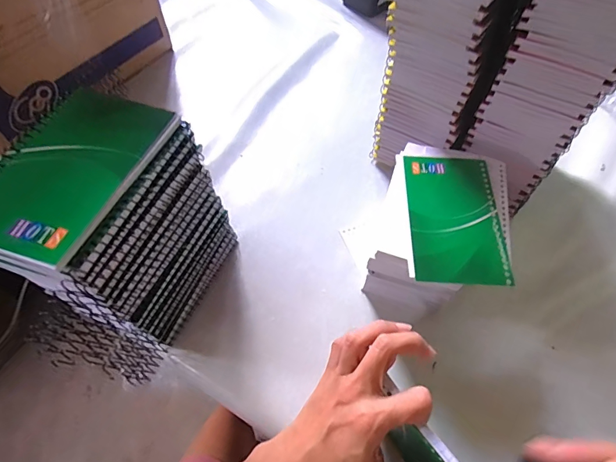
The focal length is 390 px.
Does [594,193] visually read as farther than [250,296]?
Yes

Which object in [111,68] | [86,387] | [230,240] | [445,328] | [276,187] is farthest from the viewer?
[86,387]

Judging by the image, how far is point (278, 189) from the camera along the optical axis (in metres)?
0.48

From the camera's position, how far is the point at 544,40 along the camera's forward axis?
0.31m

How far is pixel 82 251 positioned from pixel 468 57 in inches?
13.17

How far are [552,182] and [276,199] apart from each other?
0.34m

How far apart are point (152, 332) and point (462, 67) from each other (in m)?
0.36

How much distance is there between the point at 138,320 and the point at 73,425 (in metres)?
1.02

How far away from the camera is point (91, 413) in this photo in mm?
1096

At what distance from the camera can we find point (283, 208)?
0.46 meters

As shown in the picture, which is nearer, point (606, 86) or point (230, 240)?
point (606, 86)

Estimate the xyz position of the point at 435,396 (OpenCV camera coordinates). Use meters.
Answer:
(0.117, 0.152, 0.351)

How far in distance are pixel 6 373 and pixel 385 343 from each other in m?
1.25

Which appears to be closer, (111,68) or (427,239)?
(427,239)

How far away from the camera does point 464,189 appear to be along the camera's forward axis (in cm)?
34.6

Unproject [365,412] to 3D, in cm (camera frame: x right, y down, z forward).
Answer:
(3.9, 12.2, 26.1)

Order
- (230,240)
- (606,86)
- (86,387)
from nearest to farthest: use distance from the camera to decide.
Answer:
(606,86), (230,240), (86,387)

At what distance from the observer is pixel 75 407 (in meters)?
1.10

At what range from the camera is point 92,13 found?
1.605 ft

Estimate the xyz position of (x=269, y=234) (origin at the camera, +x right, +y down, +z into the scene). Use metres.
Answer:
(-0.043, 0.004, 0.444)

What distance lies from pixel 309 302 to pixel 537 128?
28.2cm

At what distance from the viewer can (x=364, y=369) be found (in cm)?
27.4

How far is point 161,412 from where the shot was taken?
1082 mm
